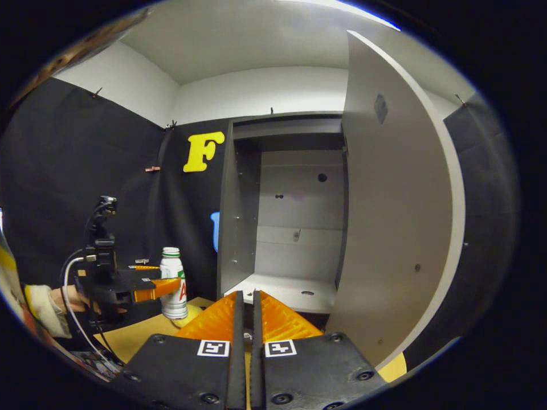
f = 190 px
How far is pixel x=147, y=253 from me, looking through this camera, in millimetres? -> 945 millimetres.
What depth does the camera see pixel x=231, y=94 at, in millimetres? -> Estimated at 1401 millimetres.
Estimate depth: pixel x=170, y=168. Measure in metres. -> Close to 1.094 metres.
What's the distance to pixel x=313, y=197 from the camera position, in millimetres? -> Close to 738 millimetres.
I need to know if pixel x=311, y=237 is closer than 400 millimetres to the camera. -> No
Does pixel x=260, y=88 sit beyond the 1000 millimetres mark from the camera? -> Yes
